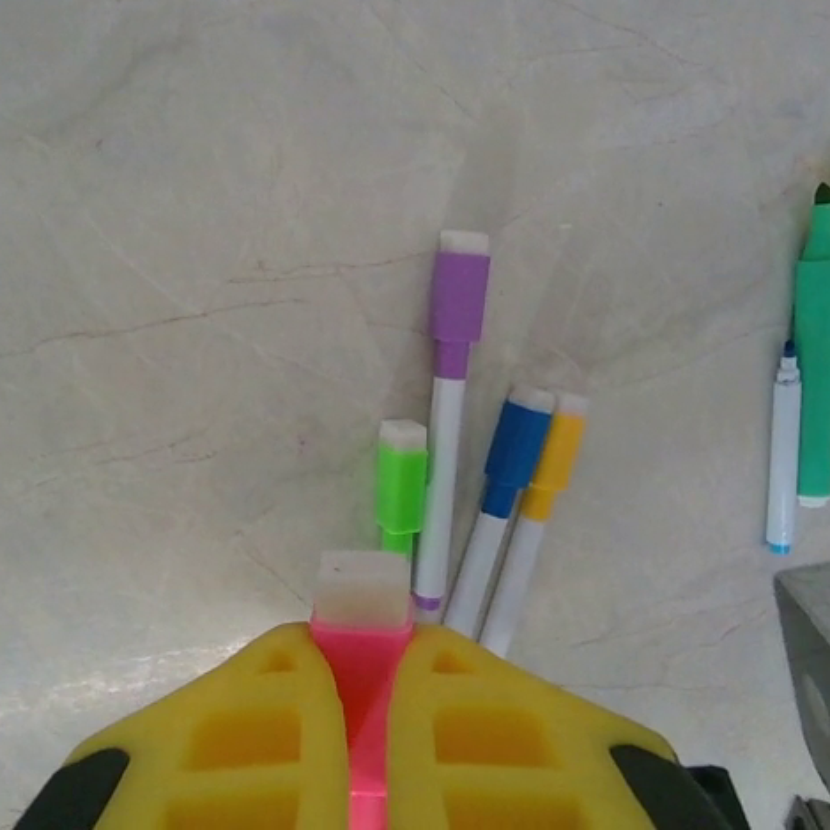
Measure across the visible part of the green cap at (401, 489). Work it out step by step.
Actual span ≈ 1.4 cm
Edge pixels: (376, 489), (425, 489)
Apparent span = 425 - 376 = 49 px
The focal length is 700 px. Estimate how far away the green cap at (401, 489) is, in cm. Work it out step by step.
Distance = focal length · actual span / apparent span = 700 · 1.4 / 49 = 20.0 cm
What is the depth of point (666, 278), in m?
0.232
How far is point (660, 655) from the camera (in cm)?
27.5
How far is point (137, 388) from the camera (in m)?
0.171
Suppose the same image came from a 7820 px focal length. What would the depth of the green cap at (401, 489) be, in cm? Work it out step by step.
Distance = focal length · actual span / apparent span = 7820 · 1.4 / 49 = 223.4 cm
